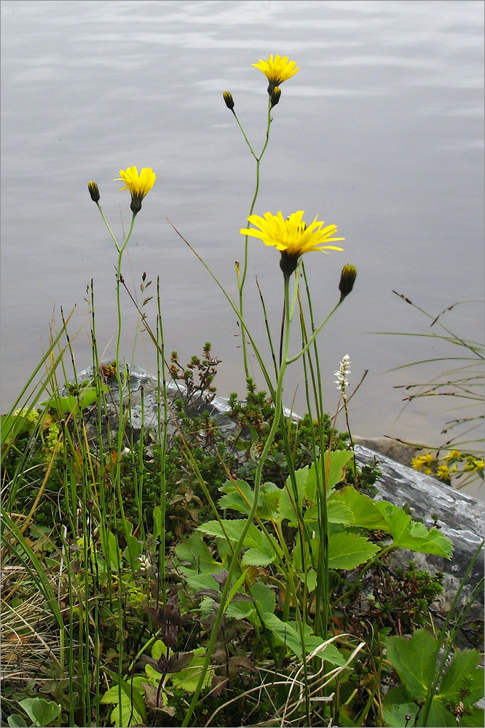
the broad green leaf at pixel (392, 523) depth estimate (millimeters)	498
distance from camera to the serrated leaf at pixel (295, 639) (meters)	0.454
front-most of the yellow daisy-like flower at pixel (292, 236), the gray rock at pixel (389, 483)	yellow daisy-like flower
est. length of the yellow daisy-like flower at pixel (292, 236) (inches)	1.5
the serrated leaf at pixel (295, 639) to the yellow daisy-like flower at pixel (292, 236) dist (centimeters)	18.5
